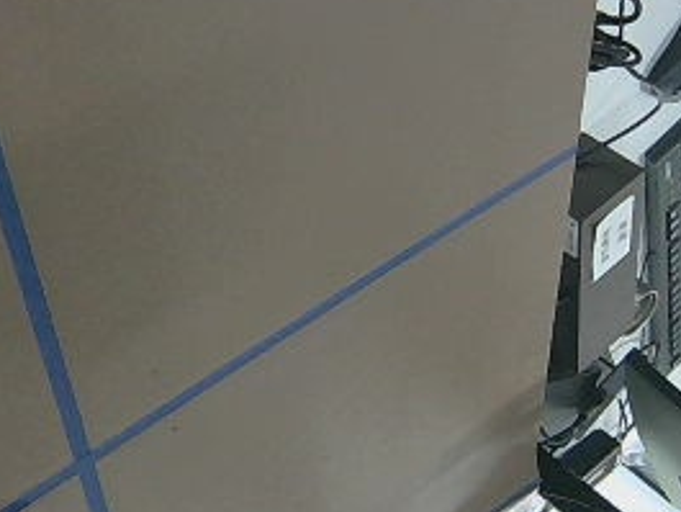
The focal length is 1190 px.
measured depth of the surface at (497,178):
31 inches
the surface at (73,163) distance from lens:
21 inches
distance from camera to the surface at (186,60):
21 inches
the surface at (152,78) camera depth:
21 inches
